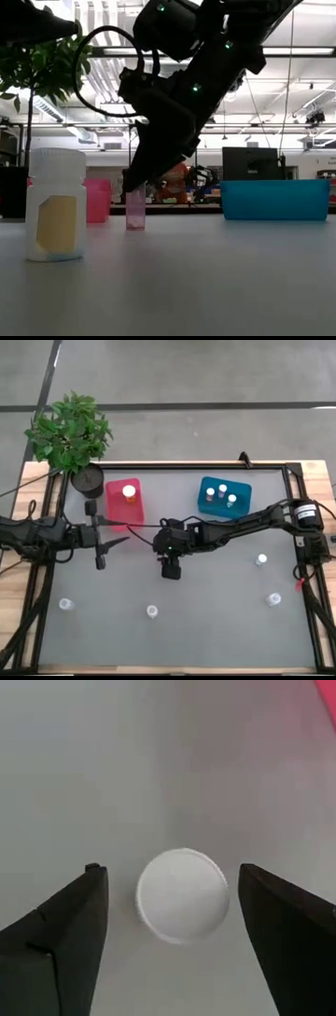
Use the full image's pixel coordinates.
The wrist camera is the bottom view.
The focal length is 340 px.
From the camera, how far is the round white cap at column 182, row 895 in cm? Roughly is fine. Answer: 10
